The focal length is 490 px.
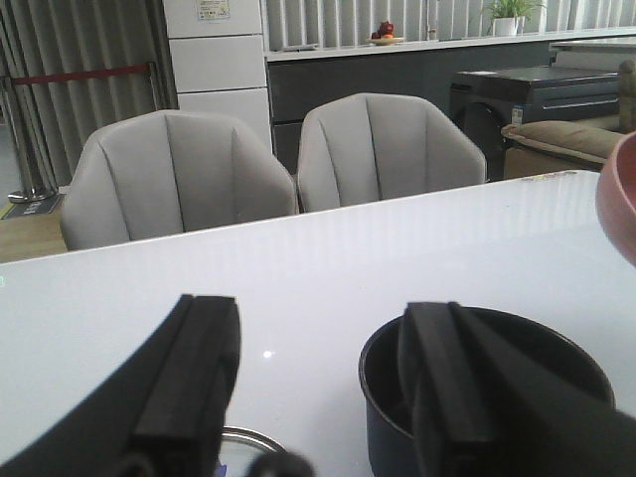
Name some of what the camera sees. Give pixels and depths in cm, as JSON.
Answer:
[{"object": "pot", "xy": [538, 348], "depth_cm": 39.4}]

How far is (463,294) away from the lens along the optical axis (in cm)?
61.9

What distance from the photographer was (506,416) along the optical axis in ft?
0.261

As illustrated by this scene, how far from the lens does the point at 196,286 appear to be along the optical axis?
2.224 feet

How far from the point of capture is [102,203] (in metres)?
0.999

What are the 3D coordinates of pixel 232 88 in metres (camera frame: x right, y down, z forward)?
(-0.552, -0.811, 3.107)

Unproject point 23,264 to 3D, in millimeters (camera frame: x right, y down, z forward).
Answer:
(-461, 76, 767)

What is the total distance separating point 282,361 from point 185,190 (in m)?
0.701

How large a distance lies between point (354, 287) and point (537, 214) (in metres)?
0.406

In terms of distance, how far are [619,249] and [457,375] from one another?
332 mm

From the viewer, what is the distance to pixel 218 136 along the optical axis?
1.120m

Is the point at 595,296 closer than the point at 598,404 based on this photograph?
No

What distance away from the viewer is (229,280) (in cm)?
68.7

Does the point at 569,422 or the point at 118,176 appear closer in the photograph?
the point at 569,422

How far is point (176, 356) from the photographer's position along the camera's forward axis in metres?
0.086

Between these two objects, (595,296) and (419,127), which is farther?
(419,127)

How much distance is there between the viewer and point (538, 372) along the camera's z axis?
83mm

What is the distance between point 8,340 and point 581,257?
0.753 meters
